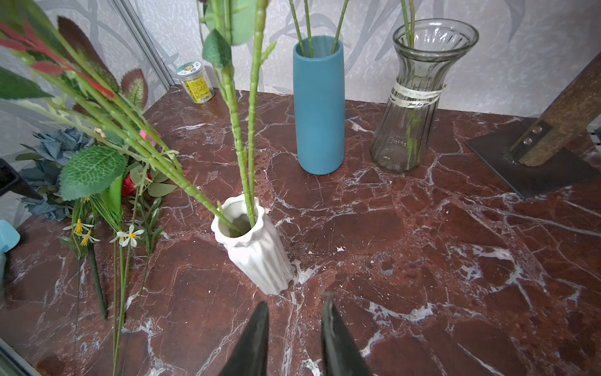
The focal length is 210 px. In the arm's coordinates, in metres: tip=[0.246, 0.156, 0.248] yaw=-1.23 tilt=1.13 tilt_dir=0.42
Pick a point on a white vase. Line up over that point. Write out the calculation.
White vase: at (254, 240)
Where the gripper would land: (321, 347)
Error right in the image ~ -0.051 m
Error up in the image ~ 0.069 m
Image right, in the arm's axes = (cos(yaw), sin(yaw)) = (cos(-1.23), sin(-1.23)) = (0.334, -0.942)
Image up, in the arm's axes = (-sin(yaw), cos(yaw)) = (0.942, 0.334)
Move = error right * image right + error up * image up = -0.051 * (0.334, -0.942) + 0.069 * (0.942, 0.334) = (0.048, 0.071) m
New position = tip + move = (0.246, 0.156) + (0.048, 0.071) = (0.294, 0.227) m
Distance to move = sqrt(0.048**2 + 0.071**2) = 0.086 m
Already lined up (within 0.02 m)? 0.086 >= 0.02, so no
